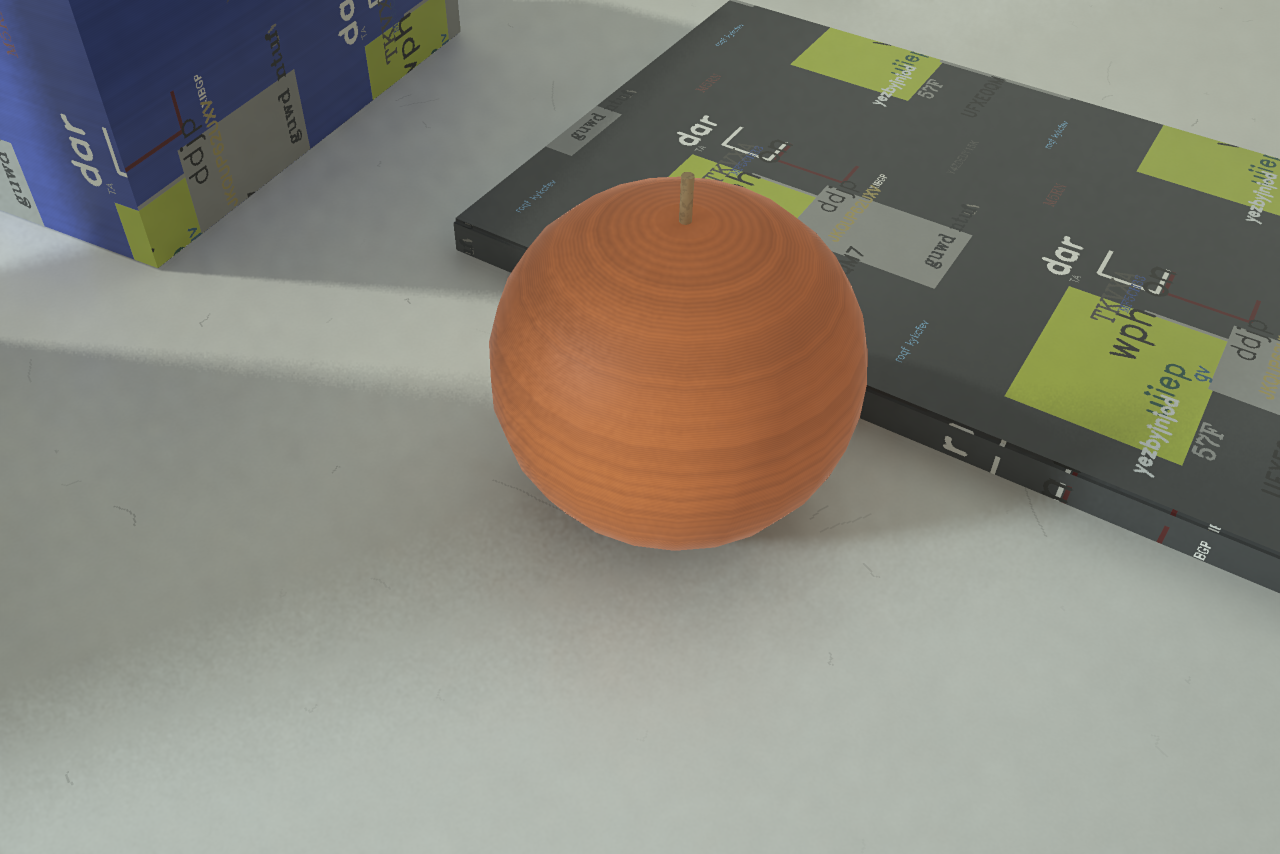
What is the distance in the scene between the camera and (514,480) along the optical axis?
28.0 cm

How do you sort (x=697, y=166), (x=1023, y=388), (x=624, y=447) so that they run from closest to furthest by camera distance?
1. (x=624, y=447)
2. (x=1023, y=388)
3. (x=697, y=166)

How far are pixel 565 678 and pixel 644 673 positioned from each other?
0.053 feet

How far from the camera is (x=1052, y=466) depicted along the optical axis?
10.79 inches

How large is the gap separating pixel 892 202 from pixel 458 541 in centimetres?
16.4

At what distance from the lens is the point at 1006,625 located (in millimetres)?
254

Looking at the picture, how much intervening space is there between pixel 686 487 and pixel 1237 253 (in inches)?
7.79

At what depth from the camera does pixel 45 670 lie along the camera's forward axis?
24.2cm

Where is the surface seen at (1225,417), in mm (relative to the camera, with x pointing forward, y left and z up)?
(285, -139, 2)

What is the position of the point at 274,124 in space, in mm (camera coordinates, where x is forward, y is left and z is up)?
(357, 109, 90)

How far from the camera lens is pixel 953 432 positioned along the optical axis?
0.28m

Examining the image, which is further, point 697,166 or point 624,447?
point 697,166

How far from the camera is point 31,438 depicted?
287 millimetres

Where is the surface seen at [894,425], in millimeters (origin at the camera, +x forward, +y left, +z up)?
(292, -62, 0)

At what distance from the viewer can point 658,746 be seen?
0.763ft

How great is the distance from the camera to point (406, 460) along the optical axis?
284 mm

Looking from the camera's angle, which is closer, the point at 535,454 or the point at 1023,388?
the point at 535,454

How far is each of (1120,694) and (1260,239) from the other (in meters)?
0.16

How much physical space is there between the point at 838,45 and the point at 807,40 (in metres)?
0.01

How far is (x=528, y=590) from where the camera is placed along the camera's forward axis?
258 mm

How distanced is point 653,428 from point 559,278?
3.5 cm

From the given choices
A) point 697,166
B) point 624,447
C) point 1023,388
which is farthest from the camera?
point 697,166
